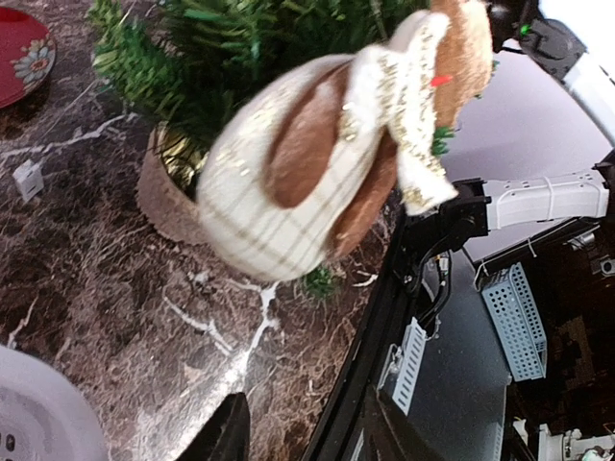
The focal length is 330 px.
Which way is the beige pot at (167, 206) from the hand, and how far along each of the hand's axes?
left by 9.4 cm, then up by 1.5 cm, then forward by 14.1 cm
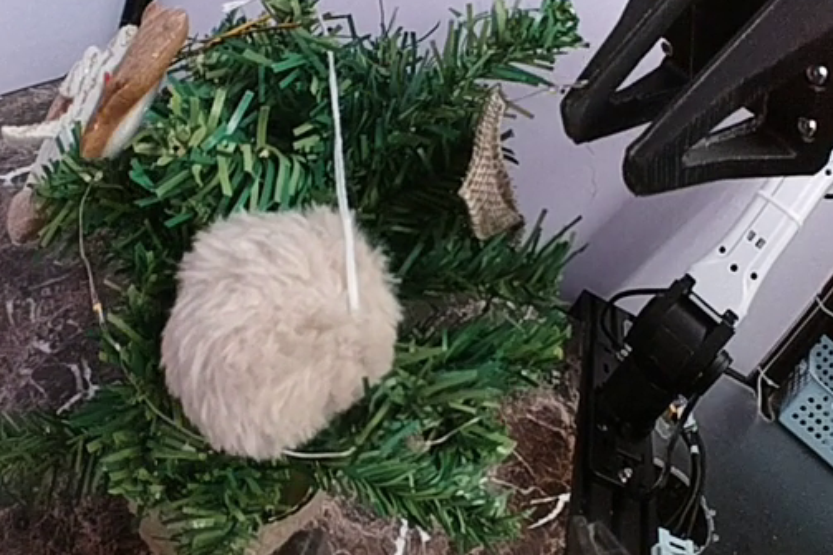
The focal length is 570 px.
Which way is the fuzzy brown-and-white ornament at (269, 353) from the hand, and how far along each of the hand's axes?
left by 3.3 cm, then up by 3.0 cm, then forward by 2.0 cm
